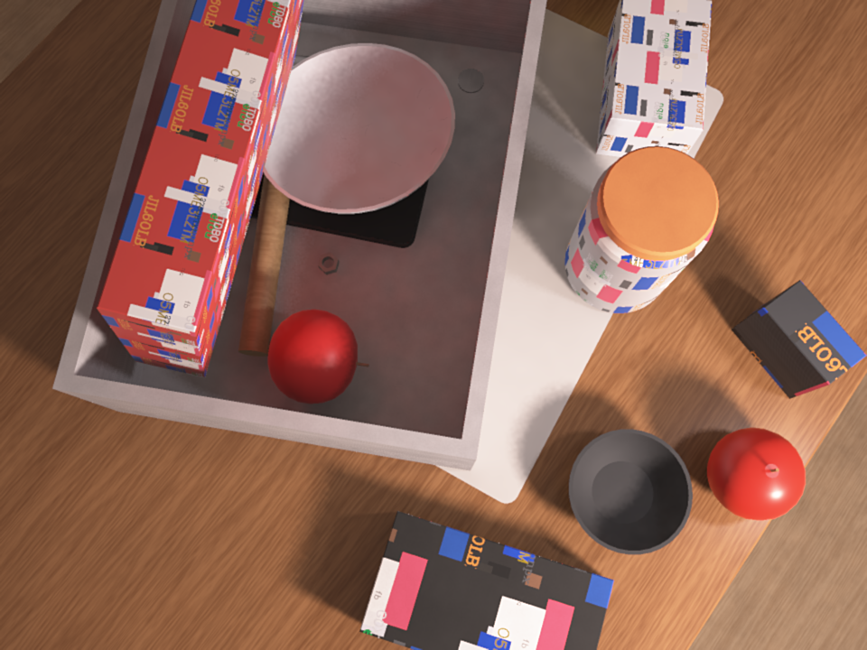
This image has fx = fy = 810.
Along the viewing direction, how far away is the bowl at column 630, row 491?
65.8 centimetres.

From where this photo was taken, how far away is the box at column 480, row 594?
60.6 centimetres.

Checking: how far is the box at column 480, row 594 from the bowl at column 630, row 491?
15.2 centimetres.

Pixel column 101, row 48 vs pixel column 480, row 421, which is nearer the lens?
Pixel column 480, row 421.

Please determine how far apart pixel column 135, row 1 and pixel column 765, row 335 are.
65.1 centimetres.

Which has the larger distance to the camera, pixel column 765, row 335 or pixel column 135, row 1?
Pixel column 135, row 1.

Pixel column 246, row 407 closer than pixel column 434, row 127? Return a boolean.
True

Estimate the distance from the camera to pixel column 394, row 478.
66.6 centimetres.

